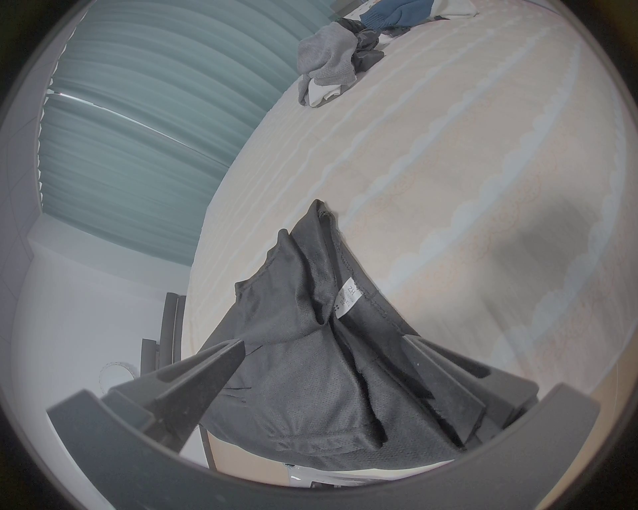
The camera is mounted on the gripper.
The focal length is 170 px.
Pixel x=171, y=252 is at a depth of 186.7 centimeters.
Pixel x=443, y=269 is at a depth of 9.3 centimeters.
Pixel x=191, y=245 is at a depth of 190.1 centimeters.
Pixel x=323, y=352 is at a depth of 12.0 centimeters.
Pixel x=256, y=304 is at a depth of 21.8 centimeters.
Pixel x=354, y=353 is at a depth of 10.4 centimeters.
